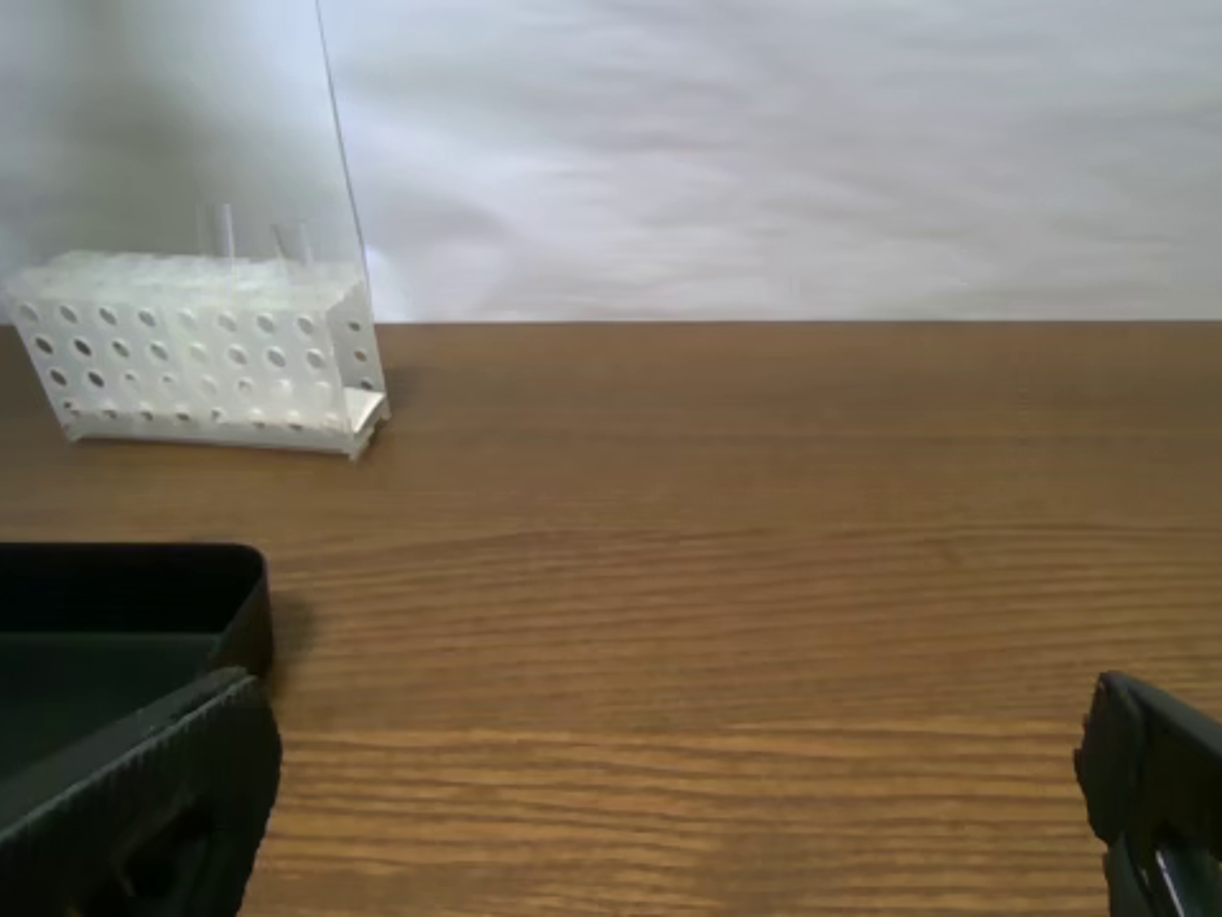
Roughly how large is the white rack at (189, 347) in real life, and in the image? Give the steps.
True size ≈ 18.6 cm
Opposite edges: (26, 344), (377, 362)
Size in pixels = sqrt((377 - 26)^2 + (362 - 344)^2) = 351 px
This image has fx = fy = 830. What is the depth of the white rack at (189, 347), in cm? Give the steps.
Distance = focal length * true size / size in pixels = 830 * 18.6 / 351 = 44.0 cm
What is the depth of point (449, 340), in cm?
59.8
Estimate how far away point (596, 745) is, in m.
0.302
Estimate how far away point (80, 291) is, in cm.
43.2
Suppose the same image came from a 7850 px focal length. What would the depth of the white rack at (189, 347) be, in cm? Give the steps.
Distance = focal length * true size / size in pixels = 7850 * 18.6 / 351 = 416.0 cm
